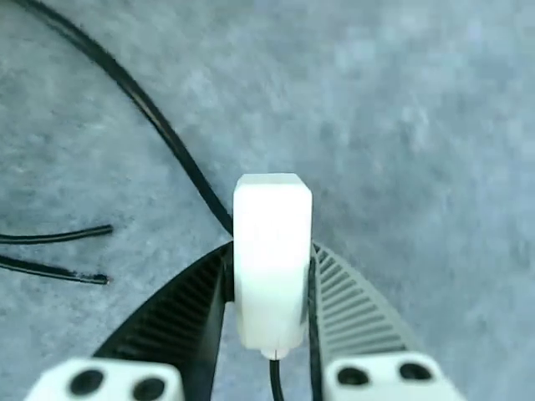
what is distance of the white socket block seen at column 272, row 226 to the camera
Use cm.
10.2 cm

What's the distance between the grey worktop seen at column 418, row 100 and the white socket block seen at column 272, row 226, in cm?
6.6 cm

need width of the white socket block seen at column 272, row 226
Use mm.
21 mm

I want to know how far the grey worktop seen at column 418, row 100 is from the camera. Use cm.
12.3 cm

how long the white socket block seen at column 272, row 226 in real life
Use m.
0.058 m

